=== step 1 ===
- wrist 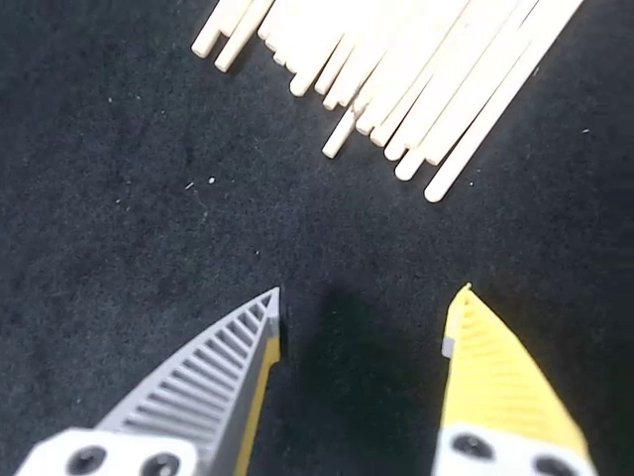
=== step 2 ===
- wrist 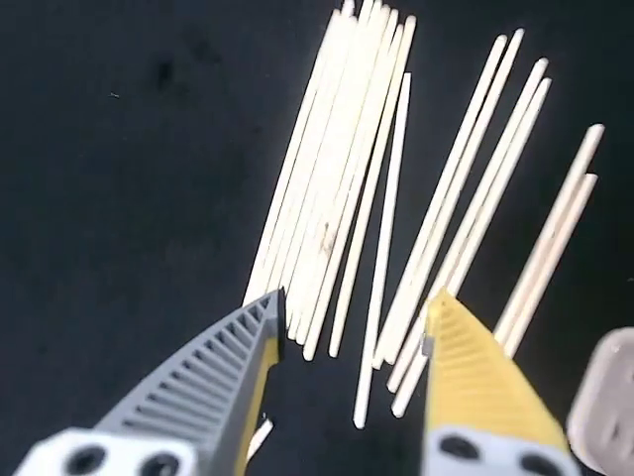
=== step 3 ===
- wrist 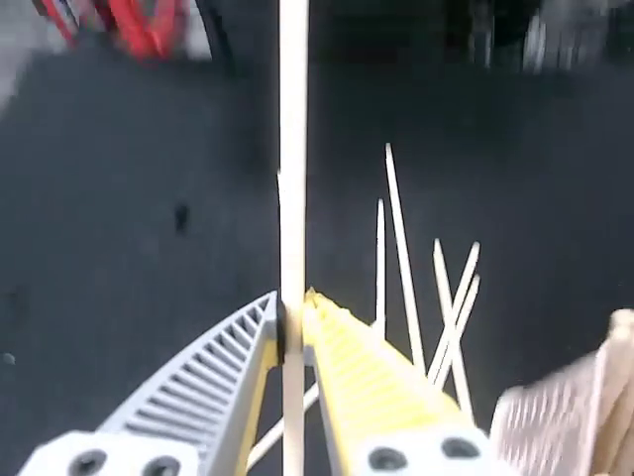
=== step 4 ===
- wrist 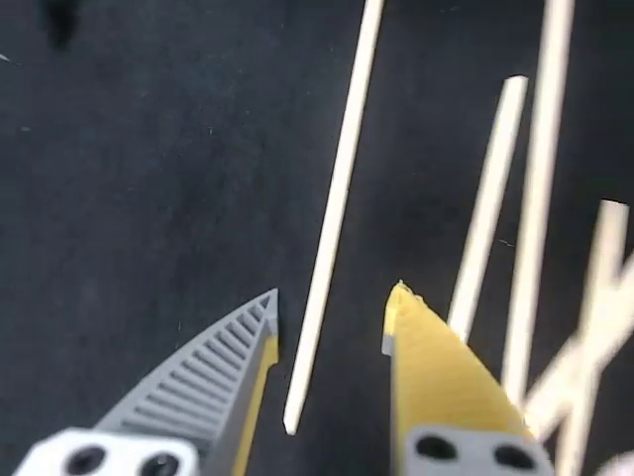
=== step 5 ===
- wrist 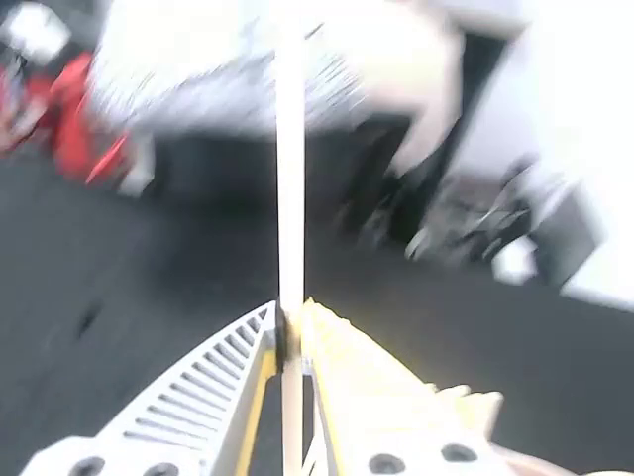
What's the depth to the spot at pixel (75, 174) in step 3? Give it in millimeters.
The spot at pixel (75, 174) in step 3 sits about 446 millimetres away.

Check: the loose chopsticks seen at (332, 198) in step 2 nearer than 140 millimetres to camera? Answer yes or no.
No

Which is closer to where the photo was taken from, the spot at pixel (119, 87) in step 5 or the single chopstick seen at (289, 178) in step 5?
The single chopstick seen at (289, 178) in step 5 is in front.

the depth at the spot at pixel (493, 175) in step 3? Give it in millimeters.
Roughly 388 millimetres from the viewpoint.

